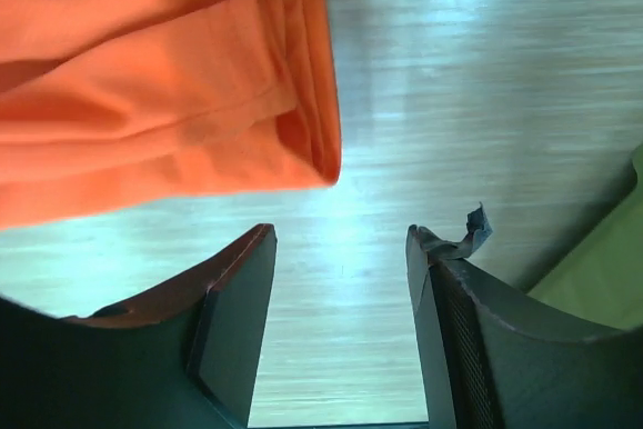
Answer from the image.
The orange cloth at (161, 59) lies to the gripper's left.
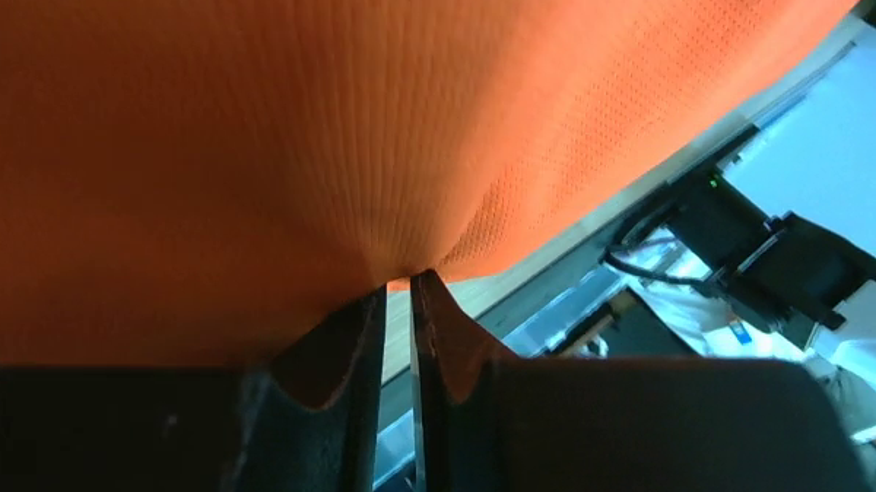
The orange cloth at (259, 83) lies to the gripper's left.
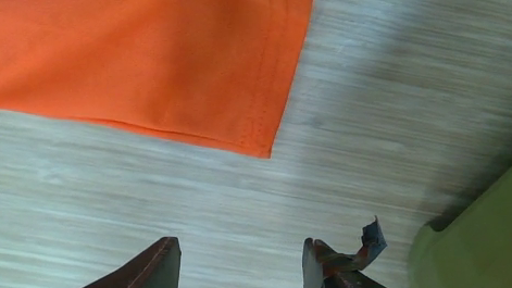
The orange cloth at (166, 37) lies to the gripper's left.
